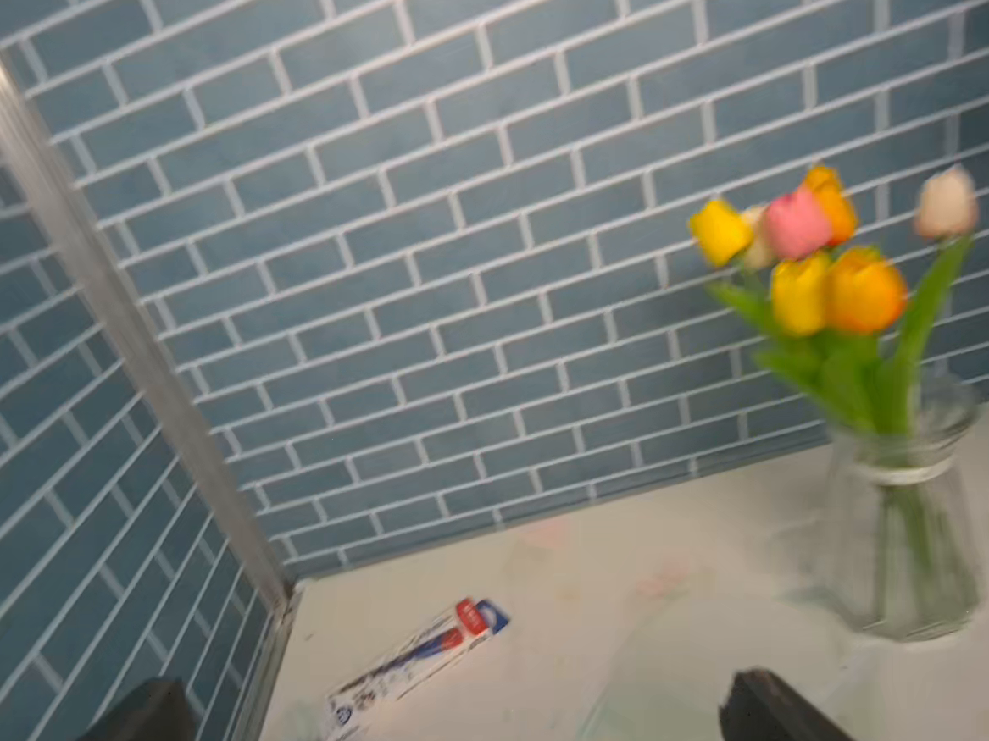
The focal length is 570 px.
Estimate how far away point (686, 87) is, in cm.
52.7
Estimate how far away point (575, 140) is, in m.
0.542
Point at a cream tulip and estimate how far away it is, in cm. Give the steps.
Location: (944, 218)
Opposite edges: (938, 174), (950, 236)
Size in pixels = sqrt((950 - 938)^2 + (236 - 174)^2) = 63 px
Real size: about 4.4 cm
Distance = focal length * real size / size in pixels = 570 * 4.4 / 63 = 39.8 cm
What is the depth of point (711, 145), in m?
0.549
